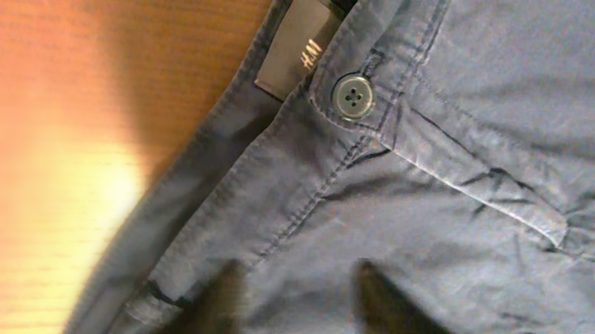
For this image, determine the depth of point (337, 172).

~141 millimetres

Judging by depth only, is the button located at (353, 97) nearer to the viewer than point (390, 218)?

Yes

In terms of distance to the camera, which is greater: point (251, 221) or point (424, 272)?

Point (424, 272)

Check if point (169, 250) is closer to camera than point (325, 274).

Yes

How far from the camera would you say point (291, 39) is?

~120 millimetres

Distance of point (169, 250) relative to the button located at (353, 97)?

~104 millimetres

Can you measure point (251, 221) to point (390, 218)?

~73 millimetres

